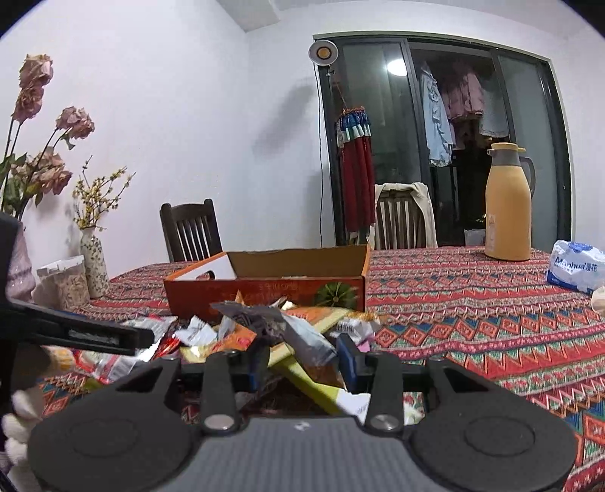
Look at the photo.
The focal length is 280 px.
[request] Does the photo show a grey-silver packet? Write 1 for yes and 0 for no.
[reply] 1
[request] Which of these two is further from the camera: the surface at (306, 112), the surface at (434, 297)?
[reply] The surface at (306, 112)
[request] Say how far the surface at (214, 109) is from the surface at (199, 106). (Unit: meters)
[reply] 0.19 meters
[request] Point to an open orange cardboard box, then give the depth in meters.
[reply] (265, 295), 0.38 meters
